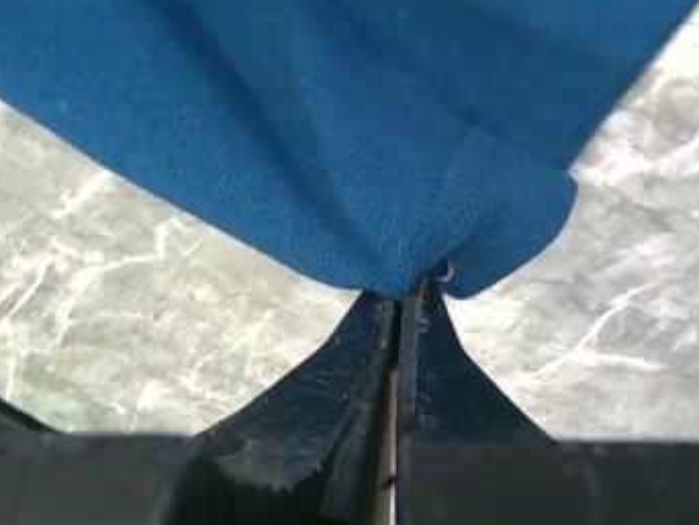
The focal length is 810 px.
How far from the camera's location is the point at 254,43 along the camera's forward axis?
0.218 meters

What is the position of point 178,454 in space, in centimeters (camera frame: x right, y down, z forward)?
(-0.7, 0.8, 3.6)

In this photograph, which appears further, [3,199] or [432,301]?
[3,199]

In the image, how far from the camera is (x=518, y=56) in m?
0.222

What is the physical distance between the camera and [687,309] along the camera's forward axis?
0.803 ft

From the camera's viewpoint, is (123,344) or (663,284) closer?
(663,284)

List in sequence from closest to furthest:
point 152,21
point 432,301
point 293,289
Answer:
point 432,301
point 152,21
point 293,289

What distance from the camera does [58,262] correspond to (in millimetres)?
281

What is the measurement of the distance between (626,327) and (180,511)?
235 millimetres

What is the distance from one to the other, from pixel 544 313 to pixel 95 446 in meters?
0.231

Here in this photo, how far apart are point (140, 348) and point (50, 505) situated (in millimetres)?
261

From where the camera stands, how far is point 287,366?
28.0 centimetres

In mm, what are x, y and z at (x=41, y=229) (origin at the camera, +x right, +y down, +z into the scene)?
(-102, -11, 278)

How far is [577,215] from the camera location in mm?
240

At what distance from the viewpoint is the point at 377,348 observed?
4.29 inches

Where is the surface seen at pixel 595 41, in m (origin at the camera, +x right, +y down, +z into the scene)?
(0.069, -0.062, 0.216)

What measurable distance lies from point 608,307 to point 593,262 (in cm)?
1.6

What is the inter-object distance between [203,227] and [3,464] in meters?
0.232

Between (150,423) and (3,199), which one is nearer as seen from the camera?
(3,199)

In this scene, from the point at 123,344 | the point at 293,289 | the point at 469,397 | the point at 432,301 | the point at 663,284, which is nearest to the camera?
the point at 469,397

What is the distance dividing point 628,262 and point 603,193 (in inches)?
0.95

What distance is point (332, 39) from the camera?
0.719 feet

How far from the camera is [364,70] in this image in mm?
216
